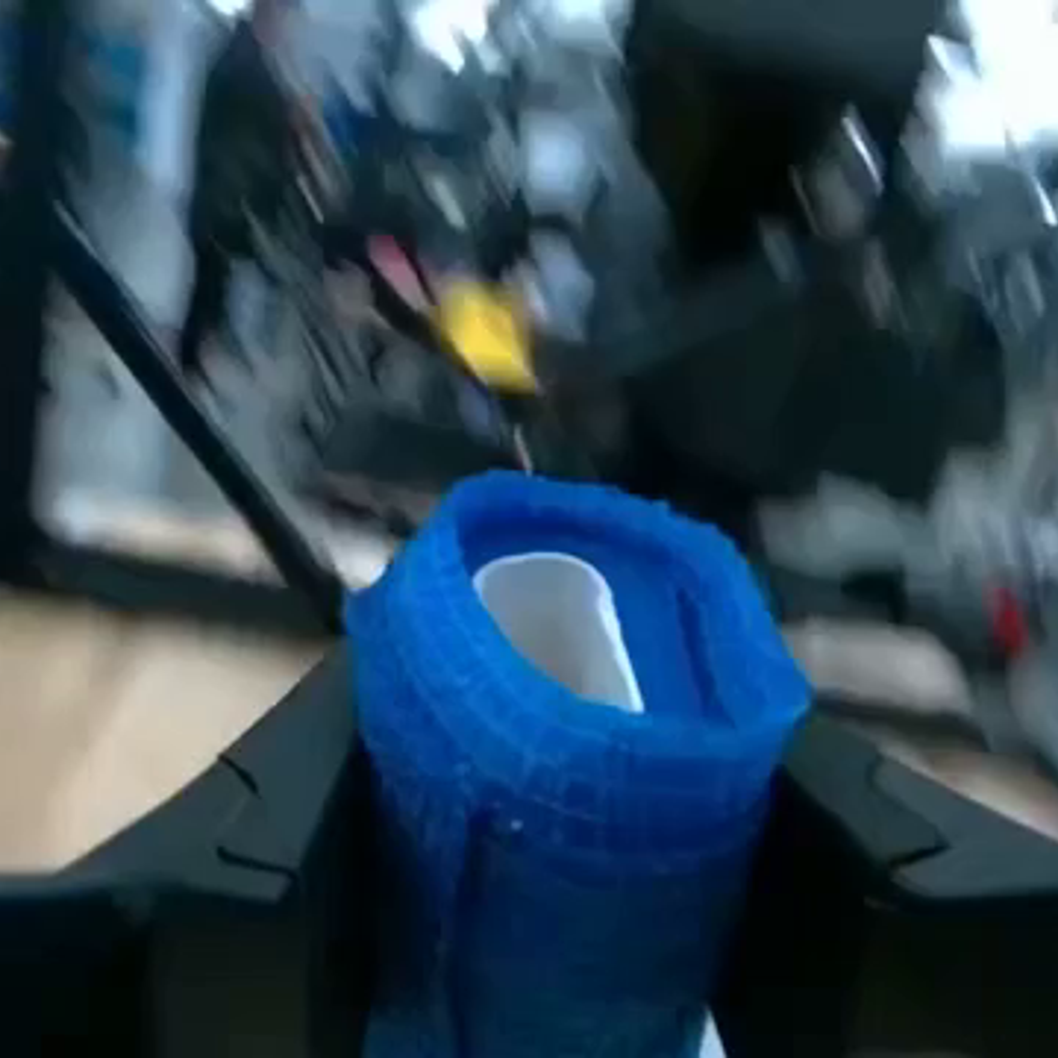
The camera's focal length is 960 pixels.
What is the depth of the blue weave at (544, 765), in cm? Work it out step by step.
Actual size ≈ 3.1 cm
Opposite edges: (374, 765), (774, 765)
Size in pixels = 774 − 374 = 400 px
Depth = focal length × actual size / size in pixels = 960 × 3.1 / 400 = 7.4 cm
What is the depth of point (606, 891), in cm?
7.1
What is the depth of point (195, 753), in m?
0.49
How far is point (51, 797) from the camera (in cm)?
43.9
